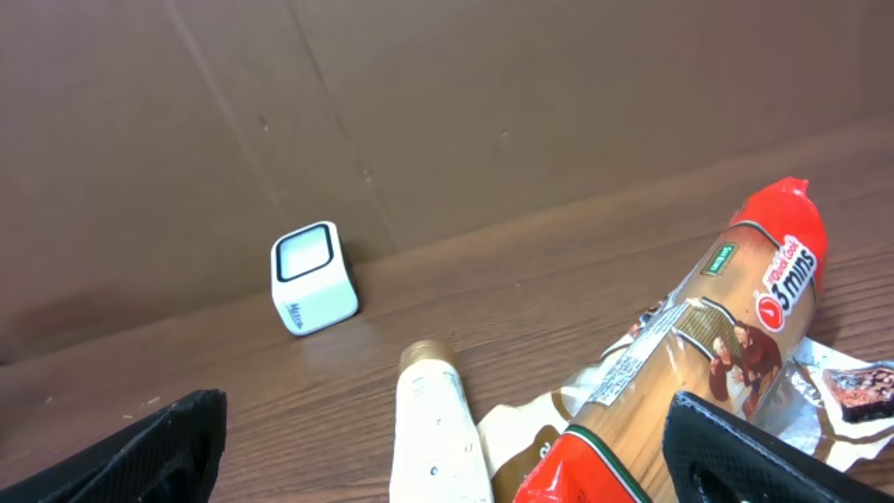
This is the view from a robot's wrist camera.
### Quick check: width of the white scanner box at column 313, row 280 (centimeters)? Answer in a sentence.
For the white scanner box at column 313, row 280, the width is 9.4 centimeters.

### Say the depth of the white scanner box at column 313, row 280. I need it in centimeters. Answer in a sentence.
The camera sees the white scanner box at column 313, row 280 at a depth of 52.4 centimeters.

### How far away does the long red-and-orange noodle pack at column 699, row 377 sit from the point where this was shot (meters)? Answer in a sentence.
The distance from the camera to the long red-and-orange noodle pack at column 699, row 377 is 0.214 meters.

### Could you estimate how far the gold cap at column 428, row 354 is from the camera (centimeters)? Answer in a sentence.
The distance between the lens and the gold cap at column 428, row 354 is 34.8 centimeters.

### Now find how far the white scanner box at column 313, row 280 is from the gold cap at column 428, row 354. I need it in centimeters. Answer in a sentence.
A string stretched from the gold cap at column 428, row 354 to the white scanner box at column 313, row 280 would measure 22.8 centimeters.

